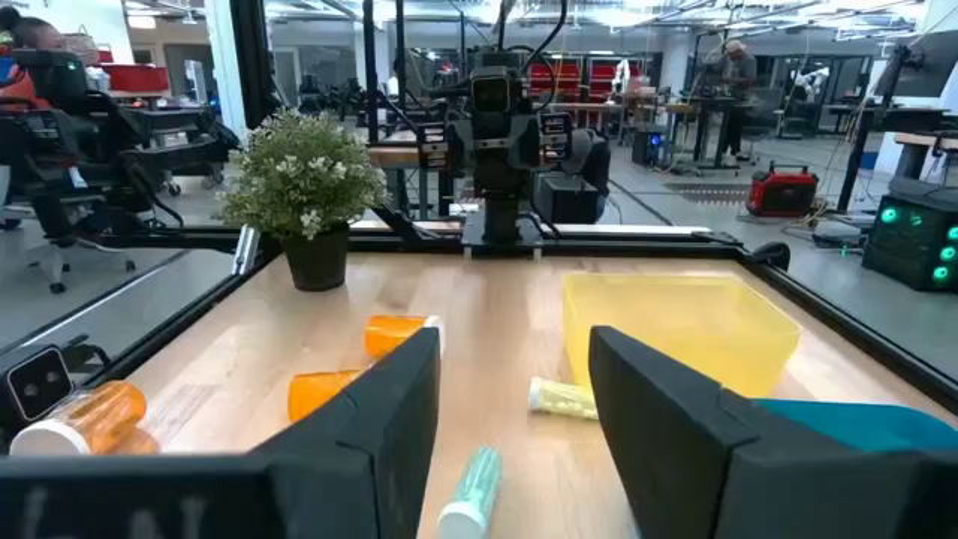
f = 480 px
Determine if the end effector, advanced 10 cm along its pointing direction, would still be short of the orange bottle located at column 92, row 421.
Yep
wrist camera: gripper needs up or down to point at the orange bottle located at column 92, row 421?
Down
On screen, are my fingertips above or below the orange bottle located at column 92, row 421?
Above
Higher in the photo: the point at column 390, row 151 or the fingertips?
The point at column 390, row 151
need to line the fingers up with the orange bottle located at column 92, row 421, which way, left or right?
Left
